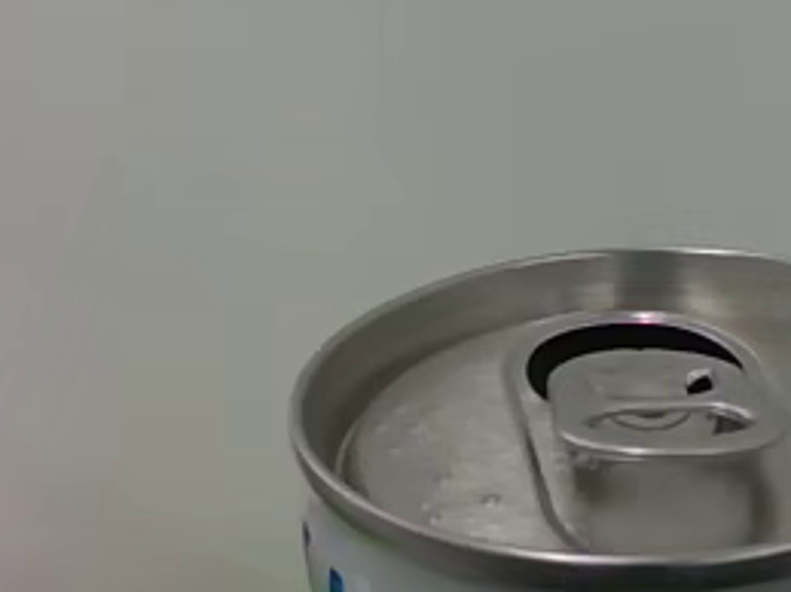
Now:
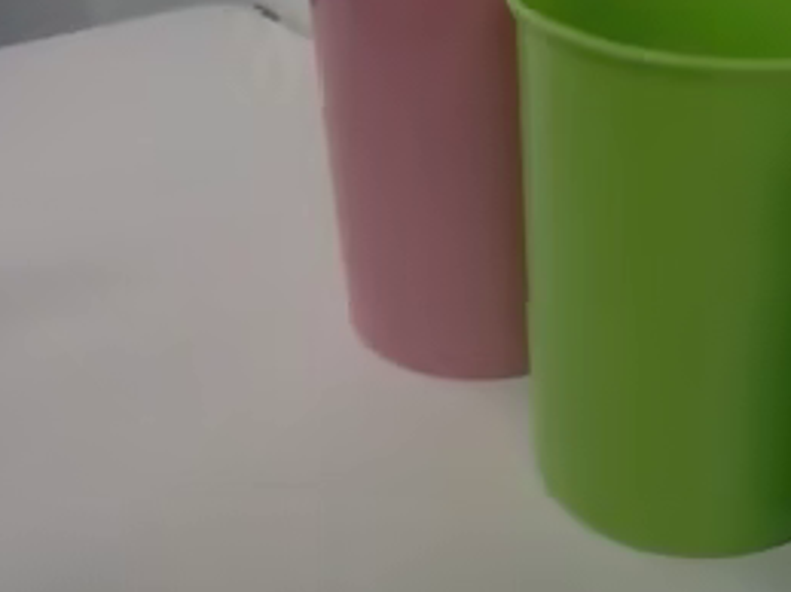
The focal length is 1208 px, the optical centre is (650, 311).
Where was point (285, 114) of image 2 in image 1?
out of view
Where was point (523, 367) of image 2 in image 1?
out of view
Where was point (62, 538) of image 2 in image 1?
out of view
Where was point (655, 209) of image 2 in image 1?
out of view
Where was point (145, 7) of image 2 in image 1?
out of view
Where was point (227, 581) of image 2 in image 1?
out of view
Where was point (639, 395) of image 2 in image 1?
out of view
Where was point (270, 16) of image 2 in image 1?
out of view
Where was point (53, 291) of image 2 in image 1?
out of view
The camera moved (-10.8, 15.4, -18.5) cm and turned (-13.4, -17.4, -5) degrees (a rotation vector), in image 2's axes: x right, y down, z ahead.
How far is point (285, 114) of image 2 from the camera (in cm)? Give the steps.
Same point in image 1: out of view, so can't triangulate
Depth ≈ 88.0 cm
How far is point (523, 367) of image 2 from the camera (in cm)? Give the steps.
Same point in image 1: out of view, so can't triangulate
Depth ≈ 61.2 cm
